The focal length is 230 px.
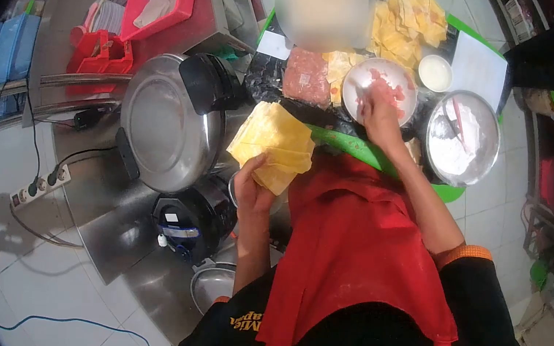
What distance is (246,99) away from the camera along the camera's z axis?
1.814ft

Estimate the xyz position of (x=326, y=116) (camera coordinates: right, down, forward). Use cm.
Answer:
(11.8, -14.0, 52.9)

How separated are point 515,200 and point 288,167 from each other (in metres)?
2.009

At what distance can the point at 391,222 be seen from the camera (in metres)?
0.333

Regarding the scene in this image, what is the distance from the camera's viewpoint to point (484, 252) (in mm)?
230

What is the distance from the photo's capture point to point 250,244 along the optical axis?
0.399 meters

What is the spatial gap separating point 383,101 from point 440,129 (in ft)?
0.732

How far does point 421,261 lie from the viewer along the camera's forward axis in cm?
24.7

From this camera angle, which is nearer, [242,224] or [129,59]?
[242,224]

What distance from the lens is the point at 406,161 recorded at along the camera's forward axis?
34.7 centimetres

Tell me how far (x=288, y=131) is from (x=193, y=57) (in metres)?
0.292

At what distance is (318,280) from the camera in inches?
9.24

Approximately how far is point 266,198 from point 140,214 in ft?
2.208

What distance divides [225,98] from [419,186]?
16.56 inches

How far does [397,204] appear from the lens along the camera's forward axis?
0.387m

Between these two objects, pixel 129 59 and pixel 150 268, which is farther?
pixel 150 268

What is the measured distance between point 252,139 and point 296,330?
1.009ft

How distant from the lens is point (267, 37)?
0.518 meters

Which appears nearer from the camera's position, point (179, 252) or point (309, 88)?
point (309, 88)

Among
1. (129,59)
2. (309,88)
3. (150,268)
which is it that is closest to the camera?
(309,88)

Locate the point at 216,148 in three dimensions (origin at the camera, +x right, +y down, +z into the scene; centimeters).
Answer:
(-14.3, -5.8, 51.4)

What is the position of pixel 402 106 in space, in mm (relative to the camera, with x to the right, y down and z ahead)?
(293, -162, 456)

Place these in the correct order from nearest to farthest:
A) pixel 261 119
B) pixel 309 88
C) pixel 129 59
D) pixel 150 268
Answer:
pixel 261 119
pixel 309 88
pixel 129 59
pixel 150 268
